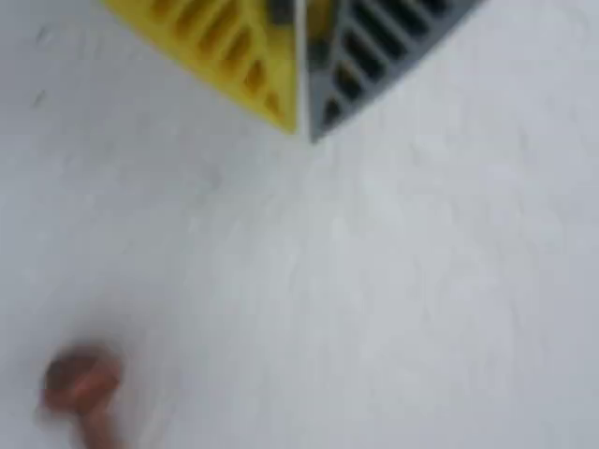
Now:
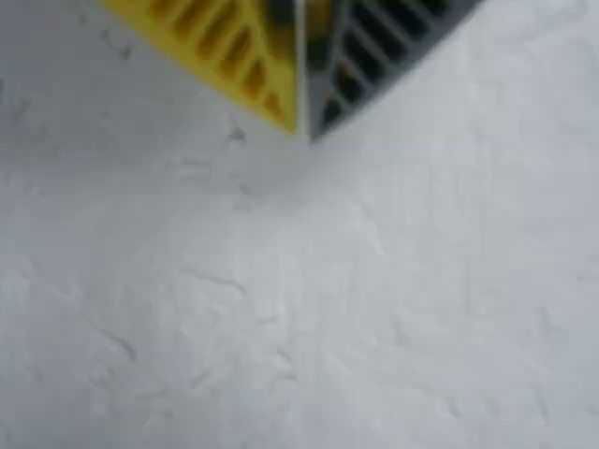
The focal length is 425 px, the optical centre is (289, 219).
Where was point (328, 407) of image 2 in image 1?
out of view
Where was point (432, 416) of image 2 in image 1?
out of view
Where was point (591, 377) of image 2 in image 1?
[549, 433]
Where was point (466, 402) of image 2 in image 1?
out of view
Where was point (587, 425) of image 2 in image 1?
out of view
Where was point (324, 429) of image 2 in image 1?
out of view
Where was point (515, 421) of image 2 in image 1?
out of view
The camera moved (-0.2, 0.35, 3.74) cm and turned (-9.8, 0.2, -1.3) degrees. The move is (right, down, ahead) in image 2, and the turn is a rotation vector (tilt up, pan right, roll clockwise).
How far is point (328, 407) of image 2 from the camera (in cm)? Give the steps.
Same point in image 1: out of view, so can't triangulate
Estimated depth ≈ 14.7 cm
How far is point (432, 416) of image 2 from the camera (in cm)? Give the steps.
Same point in image 1: out of view, so can't triangulate
Estimated depth ≈ 14.6 cm
